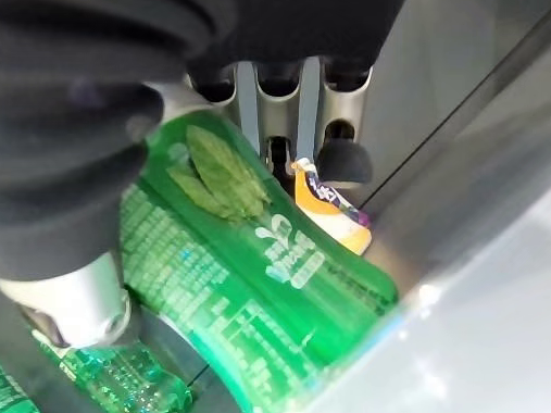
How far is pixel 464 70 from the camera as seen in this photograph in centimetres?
31.1

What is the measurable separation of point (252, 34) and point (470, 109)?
308 millimetres

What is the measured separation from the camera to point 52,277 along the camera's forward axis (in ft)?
0.214

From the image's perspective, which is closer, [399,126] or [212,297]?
[212,297]

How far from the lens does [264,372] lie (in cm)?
8.2

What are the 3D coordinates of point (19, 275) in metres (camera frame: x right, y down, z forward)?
(-0.047, 0.013, 0.063)

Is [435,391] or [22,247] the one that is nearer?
[22,247]

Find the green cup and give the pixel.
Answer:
[247, 272]

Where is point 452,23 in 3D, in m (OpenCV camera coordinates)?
(0.156, -0.162, 0.305)

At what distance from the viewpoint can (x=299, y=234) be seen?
87 mm

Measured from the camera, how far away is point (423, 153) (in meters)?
0.326

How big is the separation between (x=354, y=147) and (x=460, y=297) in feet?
0.209

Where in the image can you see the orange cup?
(333, 218)

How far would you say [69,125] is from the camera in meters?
0.050

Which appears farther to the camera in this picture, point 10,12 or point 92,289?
point 92,289

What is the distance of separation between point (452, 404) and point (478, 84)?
308mm

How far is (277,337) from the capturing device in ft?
0.263

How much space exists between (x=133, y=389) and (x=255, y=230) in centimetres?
26.4

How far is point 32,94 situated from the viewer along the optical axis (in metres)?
0.045
